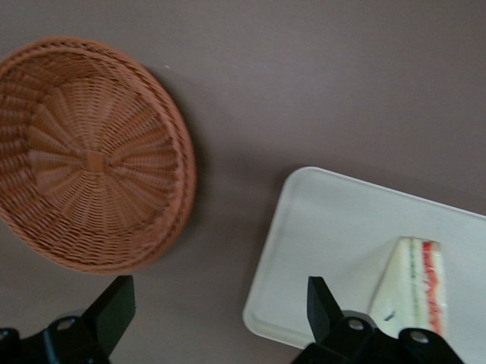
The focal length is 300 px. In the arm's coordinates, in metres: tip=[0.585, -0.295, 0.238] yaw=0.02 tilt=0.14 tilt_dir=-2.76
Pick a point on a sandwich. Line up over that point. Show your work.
Sandwich: at (413, 284)
Where the gripper would land: (258, 187)
Offset right in the picture: about 0.189 m
Offset up in the picture: about -0.105 m
Picture right, in the arm's axes = (cos(yaw), sin(yaw)) = (cos(0.02), sin(0.02)) = (1.000, 0.020)
Picture up, in the arm's axes = (-sin(yaw), cos(yaw)) = (-0.020, 1.000)
Move = offset right * picture right + offset up * picture up = 0.189 * (1.000, 0.020) + (-0.105) * (-0.020, 1.000) = (0.191, -0.101) m
Goal = tip + move = (0.585, -0.295) + (0.191, -0.101) = (0.776, -0.396) m
Length of the move = sqrt(0.191^2 + (-0.101)^2) = 0.216 m
Lined up to begin with (within 0.02 m)? 0.216 >= 0.02, so no
